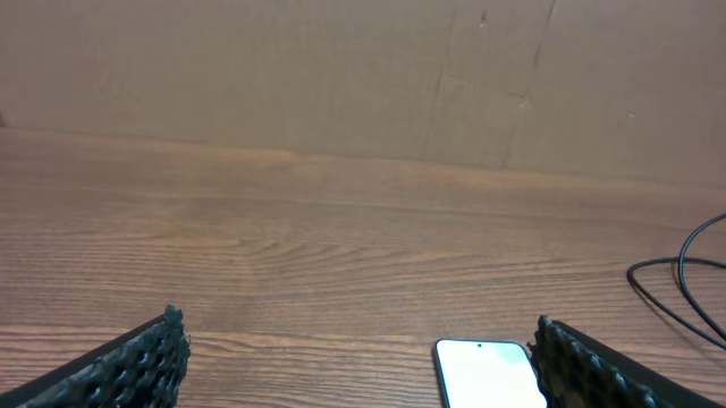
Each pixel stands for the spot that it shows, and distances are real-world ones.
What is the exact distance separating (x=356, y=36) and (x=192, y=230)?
352 mm

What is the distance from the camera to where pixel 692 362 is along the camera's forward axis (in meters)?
0.315

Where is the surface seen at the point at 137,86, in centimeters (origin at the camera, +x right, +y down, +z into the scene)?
(-34.0, -17.8, 54.9)

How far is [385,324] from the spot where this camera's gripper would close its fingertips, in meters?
0.229

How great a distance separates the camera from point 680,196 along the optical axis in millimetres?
624

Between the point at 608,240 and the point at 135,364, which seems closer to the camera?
the point at 135,364

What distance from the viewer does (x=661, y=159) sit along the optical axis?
0.659 meters

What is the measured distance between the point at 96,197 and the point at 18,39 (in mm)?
291

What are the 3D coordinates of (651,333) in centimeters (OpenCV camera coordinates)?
(26.6, 11.9, 33.8)

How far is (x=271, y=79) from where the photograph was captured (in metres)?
0.556

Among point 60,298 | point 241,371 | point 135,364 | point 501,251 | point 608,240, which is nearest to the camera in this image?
point 135,364

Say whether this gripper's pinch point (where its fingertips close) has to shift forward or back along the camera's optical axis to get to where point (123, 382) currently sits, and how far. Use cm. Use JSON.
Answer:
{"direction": "back", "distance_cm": 2.3}

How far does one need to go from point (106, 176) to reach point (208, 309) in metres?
0.294

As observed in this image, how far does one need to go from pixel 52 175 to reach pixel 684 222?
87.7cm

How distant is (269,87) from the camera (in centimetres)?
56.1

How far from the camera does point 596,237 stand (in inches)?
18.81

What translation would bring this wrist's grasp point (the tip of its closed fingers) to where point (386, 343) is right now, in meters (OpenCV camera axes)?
(0.019, 0.078, 0.201)

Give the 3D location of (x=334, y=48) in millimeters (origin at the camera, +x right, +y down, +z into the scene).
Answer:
(-44, -231, 540)

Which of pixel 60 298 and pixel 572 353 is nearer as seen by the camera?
pixel 572 353

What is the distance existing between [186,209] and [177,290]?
0.449 ft

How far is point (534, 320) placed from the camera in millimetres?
337

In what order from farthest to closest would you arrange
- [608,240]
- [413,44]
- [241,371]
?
[413,44] > [608,240] > [241,371]

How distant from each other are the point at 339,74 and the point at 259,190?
0.719 ft

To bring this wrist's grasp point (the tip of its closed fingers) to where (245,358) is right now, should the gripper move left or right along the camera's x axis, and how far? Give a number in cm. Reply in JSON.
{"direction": "left", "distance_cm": 8.6}

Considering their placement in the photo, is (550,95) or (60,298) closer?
(60,298)

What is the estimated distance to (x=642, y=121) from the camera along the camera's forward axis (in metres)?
0.623

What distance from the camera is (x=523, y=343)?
0.312 meters
